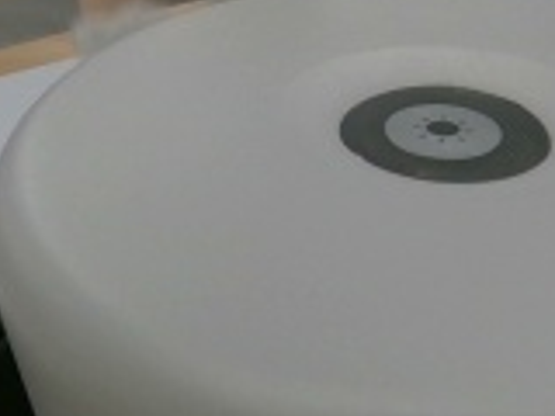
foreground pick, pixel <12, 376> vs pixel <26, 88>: pixel <12, 376>
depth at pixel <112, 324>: 0.057m
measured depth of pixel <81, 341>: 0.058m
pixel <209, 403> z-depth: 0.053m
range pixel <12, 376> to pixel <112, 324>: 0.026m
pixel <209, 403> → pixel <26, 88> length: 0.381m
